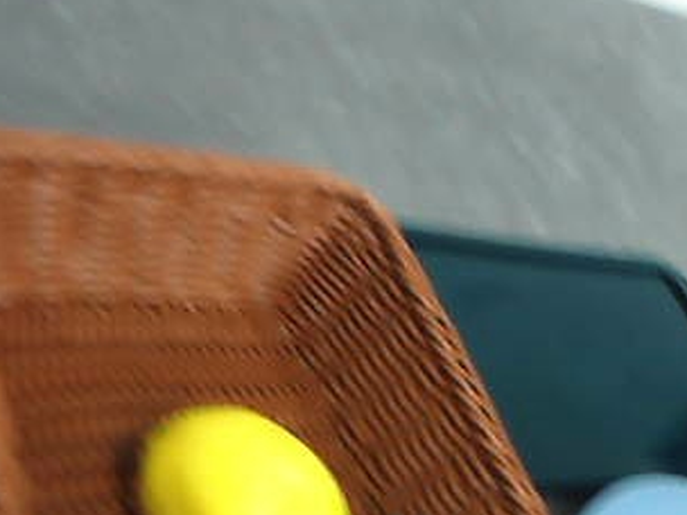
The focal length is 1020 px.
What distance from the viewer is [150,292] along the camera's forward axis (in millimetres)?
415

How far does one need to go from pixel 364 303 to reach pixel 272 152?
0.14 meters

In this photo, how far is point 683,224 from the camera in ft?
2.32

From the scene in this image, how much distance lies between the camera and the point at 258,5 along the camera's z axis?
632 mm

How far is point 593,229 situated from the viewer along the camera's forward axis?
25.22 inches

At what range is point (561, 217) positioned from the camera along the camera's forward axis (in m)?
0.63

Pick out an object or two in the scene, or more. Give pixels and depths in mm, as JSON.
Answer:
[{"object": "yellow lemon", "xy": [245, 513], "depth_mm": 303}, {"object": "basket", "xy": [73, 326], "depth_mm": 389}]

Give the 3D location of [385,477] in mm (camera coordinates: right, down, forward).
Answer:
(16, 85, 388)

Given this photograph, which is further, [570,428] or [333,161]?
[333,161]

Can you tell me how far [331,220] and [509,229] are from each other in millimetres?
187

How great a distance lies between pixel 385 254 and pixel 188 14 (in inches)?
9.29

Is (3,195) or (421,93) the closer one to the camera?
(3,195)

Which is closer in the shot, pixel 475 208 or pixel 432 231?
pixel 432 231

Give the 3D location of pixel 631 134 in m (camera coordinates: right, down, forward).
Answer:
(0.214, -0.091, 0.763)

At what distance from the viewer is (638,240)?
0.66 meters

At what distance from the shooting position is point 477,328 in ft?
1.67

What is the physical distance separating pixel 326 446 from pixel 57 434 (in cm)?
10.4

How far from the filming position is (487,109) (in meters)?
0.68
